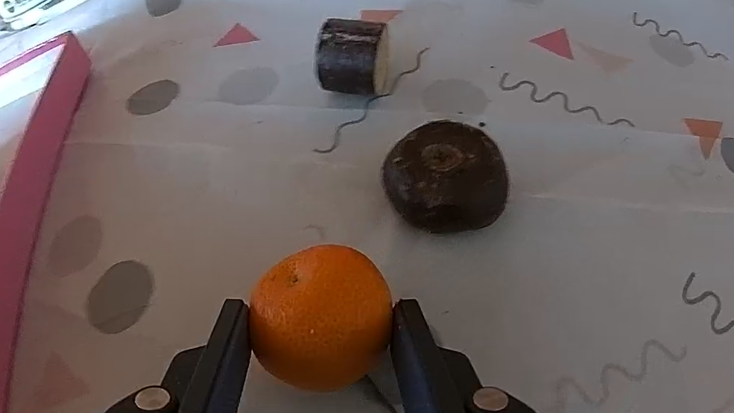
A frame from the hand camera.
distant one of the dark round fruit, the pink-rimmed tray	The pink-rimmed tray.
breadth of the dark round fruit	4.4 cm.
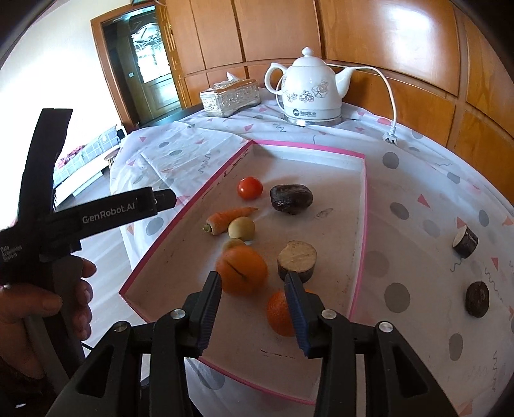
distant one of the pink-rimmed tray, the tissue box	The tissue box.
